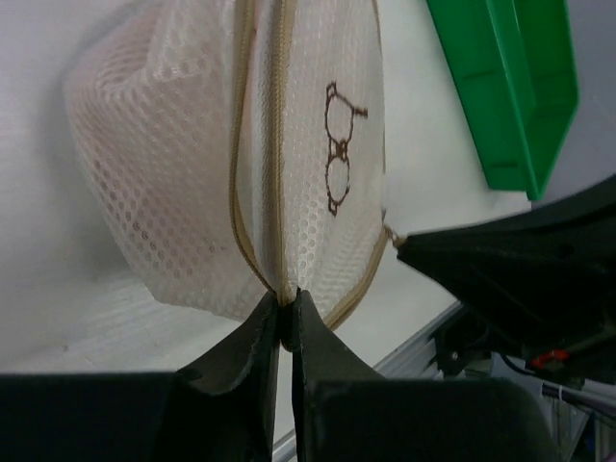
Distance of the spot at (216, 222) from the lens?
Somewhere near 144 mm.
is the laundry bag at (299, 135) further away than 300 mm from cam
No
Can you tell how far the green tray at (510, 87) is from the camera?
The green tray at (510, 87) sits about 395 mm away.
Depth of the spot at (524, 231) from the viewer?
The camera is 182 mm from the spot at (524, 231).
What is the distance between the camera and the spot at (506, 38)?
That's 527 mm.
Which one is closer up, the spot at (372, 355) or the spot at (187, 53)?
The spot at (187, 53) sits closer.
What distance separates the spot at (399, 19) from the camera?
Maybe 359 mm.
